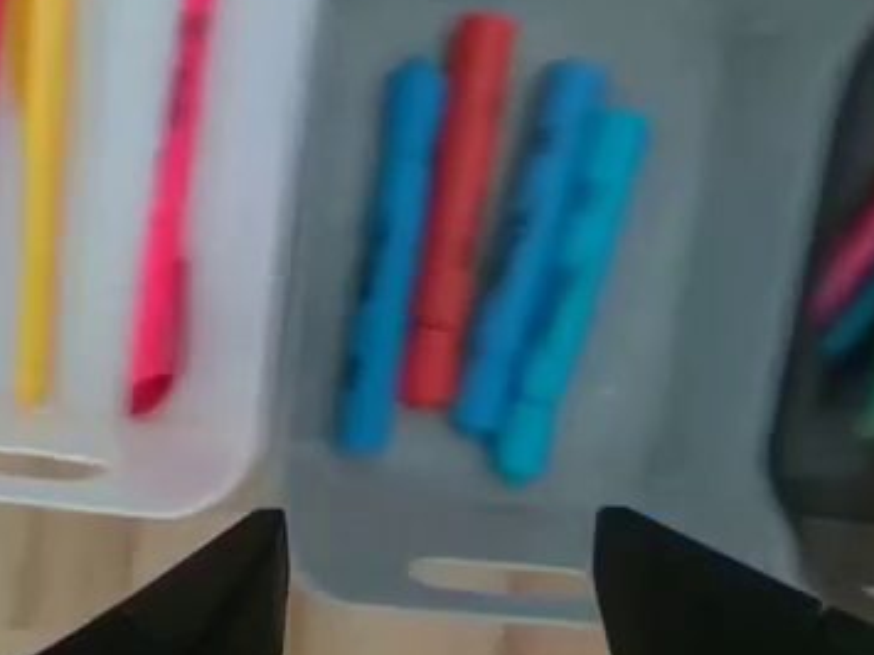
Input: Which direction, left or right, would you tug the pink marker at column 870, row 242 to get it nearer the middle of the image?
Output: left
Input: Would shoving the yellow marker at column 43, row 1 rightward bring it closer to the middle of the picture?
Output: yes
Input: Turned a quarter turn counterclockwise, would the pink marker at column 870, row 242 sit above the yellow marker at column 43, row 1 in the picture?
Output: yes
Input: Starting a slow upward pan at the bottom of the picture, which would a viewer see before the other: the yellow marker at column 43, row 1 or the pink marker at column 870, row 242?
Output: the pink marker
Input: If you convert top-origin pixel y to y-up coordinates using y' = height - y, which has the smaller y', the yellow marker at column 43, row 1 or the pink marker at column 870, row 242?
Output: the pink marker
